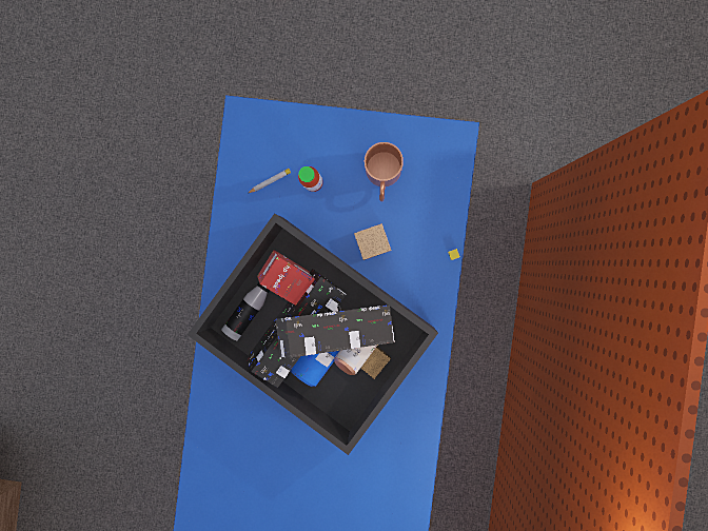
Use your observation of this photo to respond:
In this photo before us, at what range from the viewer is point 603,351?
4.615 ft

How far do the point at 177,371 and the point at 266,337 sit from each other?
115.6 cm

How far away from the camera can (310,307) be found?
1.301m

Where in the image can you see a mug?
(384, 165)

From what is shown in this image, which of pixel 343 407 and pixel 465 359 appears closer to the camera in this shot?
pixel 343 407

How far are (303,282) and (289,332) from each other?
4.74 inches

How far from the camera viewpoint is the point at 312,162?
4.787 feet

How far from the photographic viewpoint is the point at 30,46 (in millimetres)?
2395

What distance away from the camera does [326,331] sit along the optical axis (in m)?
1.256

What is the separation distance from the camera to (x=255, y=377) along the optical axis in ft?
4.415

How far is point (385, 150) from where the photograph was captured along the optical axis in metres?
1.423

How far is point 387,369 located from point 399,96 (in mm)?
1202

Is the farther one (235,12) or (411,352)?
(235,12)

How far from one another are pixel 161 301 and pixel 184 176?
45.0cm

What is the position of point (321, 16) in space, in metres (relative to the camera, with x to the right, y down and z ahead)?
(-0.112, -0.864, 2.351)

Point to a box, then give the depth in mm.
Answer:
(372,241), 1409 mm

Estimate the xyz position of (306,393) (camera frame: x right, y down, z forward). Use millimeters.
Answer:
(-103, 276, 1459)

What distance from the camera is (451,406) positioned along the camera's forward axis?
2.338 meters

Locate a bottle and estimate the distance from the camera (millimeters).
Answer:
[310,178], 1326 millimeters
